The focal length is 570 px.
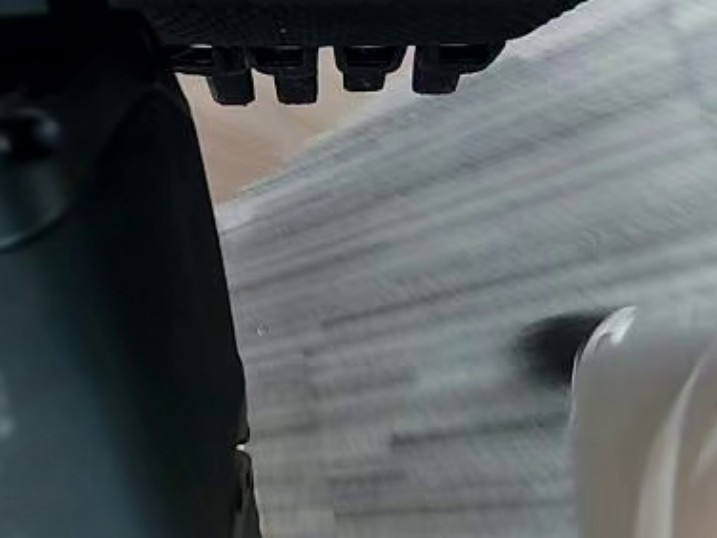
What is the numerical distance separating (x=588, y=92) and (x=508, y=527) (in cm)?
45.6

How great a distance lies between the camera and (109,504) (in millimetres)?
64

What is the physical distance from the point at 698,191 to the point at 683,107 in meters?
0.083

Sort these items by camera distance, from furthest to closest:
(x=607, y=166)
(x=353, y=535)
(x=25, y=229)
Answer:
(x=353, y=535) > (x=607, y=166) > (x=25, y=229)

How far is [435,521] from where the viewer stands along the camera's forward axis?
659 millimetres

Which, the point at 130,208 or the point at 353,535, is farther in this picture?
the point at 353,535

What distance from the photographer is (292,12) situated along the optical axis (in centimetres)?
6.7

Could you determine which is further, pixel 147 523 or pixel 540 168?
pixel 540 168

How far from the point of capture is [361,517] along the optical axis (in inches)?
27.67

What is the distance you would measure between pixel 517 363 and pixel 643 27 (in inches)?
14.36

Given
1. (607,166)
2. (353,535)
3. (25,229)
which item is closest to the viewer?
(25,229)

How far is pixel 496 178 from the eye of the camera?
2.084 feet

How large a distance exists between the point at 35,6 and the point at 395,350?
25.78 inches

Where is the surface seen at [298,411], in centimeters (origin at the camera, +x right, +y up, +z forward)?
(-7.8, -17.9, 75.2)

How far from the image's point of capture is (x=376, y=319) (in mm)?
702

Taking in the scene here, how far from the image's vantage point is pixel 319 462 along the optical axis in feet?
2.409

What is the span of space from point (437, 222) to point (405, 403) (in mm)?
212

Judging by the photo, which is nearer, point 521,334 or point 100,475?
point 100,475

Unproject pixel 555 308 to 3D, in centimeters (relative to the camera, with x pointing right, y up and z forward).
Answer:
(20.1, -3.8, 60.1)

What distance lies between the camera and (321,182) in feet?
2.467

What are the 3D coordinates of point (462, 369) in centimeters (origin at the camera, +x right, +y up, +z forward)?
(11.3, -10.8, 64.9)

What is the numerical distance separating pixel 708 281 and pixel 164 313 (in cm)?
58.3

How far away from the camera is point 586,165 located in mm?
592
